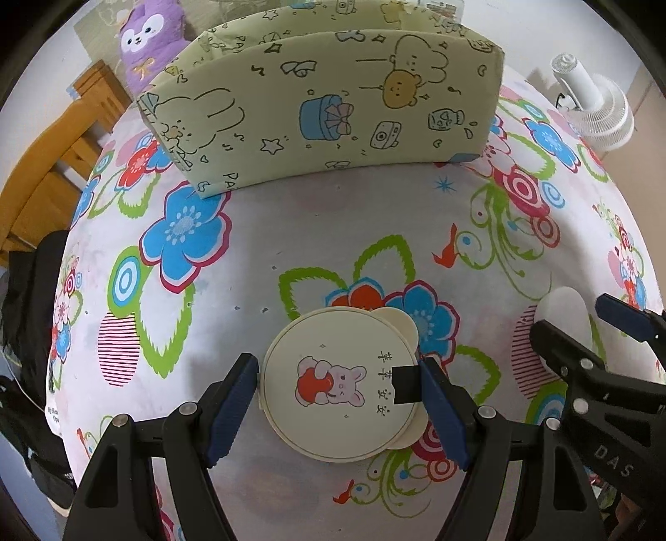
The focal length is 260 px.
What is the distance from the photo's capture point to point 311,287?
0.451 feet

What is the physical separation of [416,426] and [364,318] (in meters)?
0.059

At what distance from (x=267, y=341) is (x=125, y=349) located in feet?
0.376

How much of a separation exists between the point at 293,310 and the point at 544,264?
0.168 metres

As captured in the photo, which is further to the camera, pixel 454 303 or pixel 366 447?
pixel 454 303

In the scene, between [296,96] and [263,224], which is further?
[263,224]

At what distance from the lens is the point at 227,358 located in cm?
12.9

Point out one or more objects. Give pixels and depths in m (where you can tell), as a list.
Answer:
- wooden chair (50,166)
- pale green cartoon-print storage box (328,108): 0.106 m
- purple plush toy (148,40)

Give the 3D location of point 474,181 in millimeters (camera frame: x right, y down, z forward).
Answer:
(100, -79, 153)

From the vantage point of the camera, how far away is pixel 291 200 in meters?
0.155

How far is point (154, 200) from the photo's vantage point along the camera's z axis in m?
0.170

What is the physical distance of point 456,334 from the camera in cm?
12.4

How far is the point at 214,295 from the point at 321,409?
0.089 m

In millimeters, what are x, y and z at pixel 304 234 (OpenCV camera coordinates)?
(-18, -33, 147)

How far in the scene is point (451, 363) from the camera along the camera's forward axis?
0.120 metres

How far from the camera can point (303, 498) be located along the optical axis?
10.3 cm

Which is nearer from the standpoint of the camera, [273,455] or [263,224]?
[273,455]

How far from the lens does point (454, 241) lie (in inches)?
5.51
